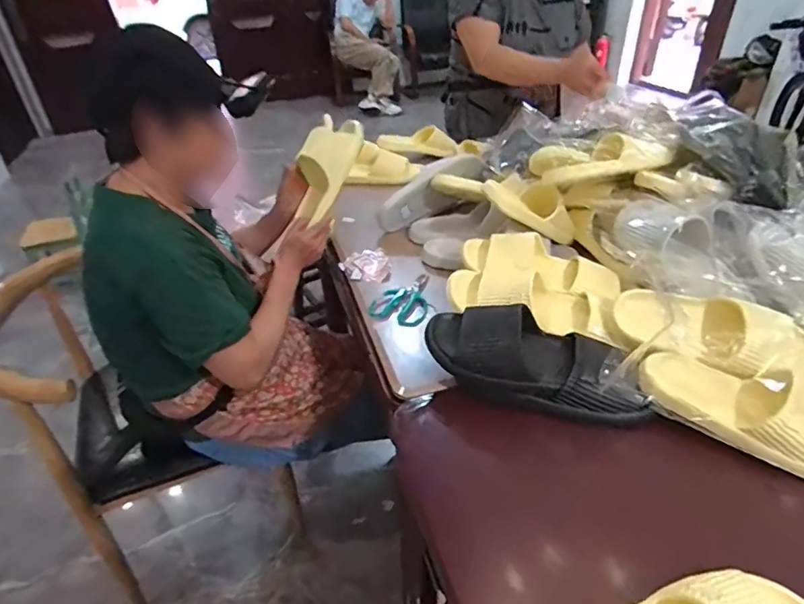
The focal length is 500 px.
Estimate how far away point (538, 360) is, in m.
0.618
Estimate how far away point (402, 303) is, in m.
0.867
